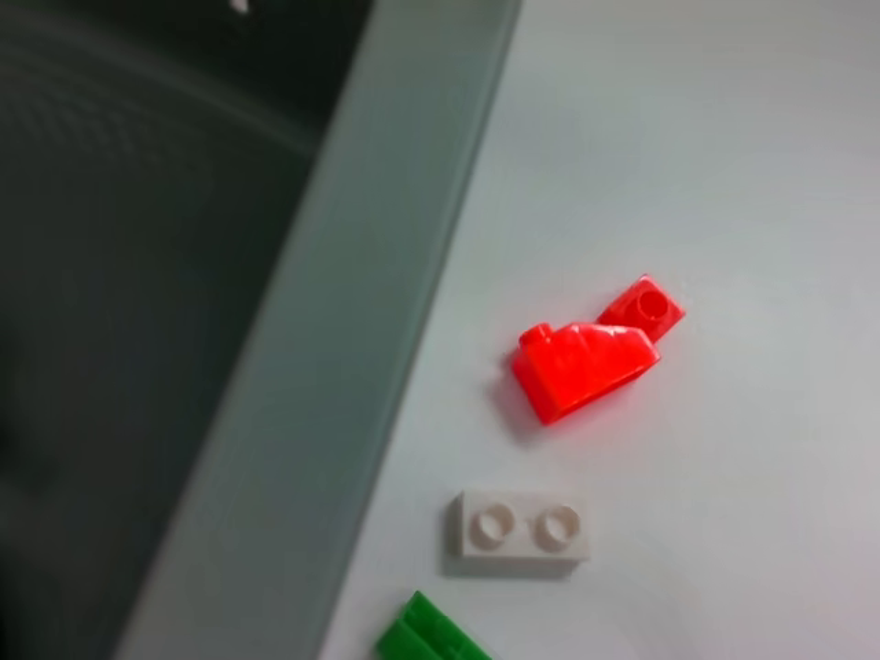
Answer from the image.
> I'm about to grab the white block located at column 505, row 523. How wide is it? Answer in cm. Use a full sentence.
The real width of the white block located at column 505, row 523 is roughly 1.6 centimeters.
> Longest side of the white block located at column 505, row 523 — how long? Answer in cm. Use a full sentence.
Judging from the image, the white block located at column 505, row 523 is about 3.0 centimeters long.
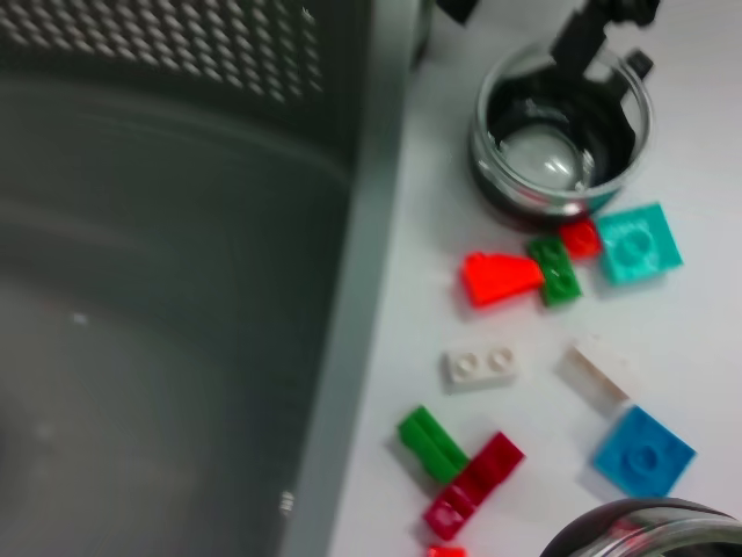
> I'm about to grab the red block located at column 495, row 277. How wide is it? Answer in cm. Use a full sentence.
The real width of the red block located at column 495, row 277 is roughly 2.0 centimeters.
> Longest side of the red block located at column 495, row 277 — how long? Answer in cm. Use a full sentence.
Judging from the image, the red block located at column 495, row 277 is about 3.3 centimeters long.
